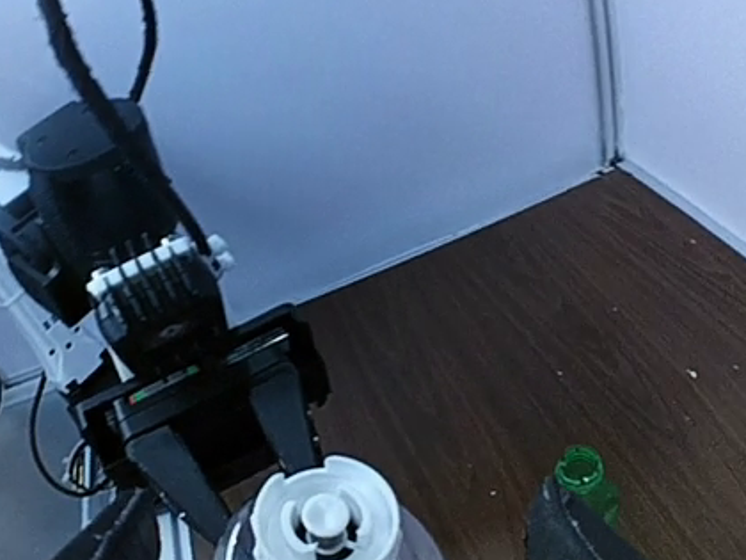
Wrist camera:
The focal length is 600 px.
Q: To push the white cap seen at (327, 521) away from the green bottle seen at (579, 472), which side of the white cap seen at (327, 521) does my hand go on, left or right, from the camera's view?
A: right
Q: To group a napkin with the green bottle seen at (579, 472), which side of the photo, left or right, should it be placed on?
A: right
